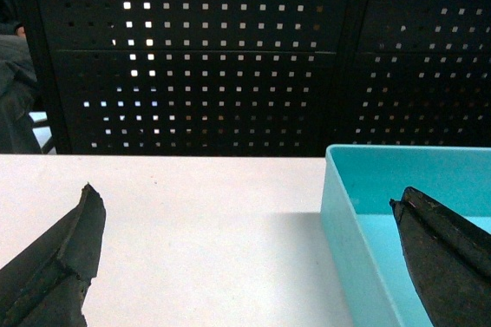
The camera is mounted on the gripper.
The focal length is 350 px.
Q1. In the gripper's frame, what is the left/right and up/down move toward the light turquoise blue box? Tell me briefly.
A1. Approximately 104 mm to the right and 157 mm down.

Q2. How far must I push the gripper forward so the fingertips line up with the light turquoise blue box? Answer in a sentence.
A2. That'd be 88 mm.

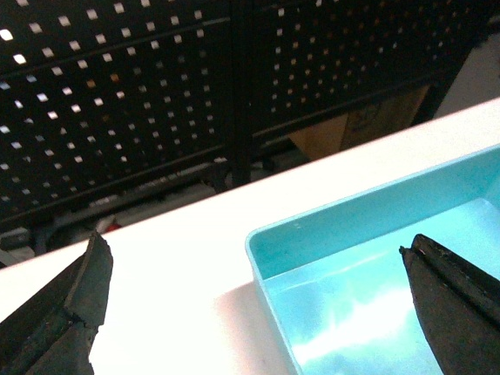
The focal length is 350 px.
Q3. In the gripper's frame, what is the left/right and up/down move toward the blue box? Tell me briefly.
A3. Approximately 100 mm to the right and 212 mm down.

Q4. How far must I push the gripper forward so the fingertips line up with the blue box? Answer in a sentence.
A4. That'd be 188 mm.

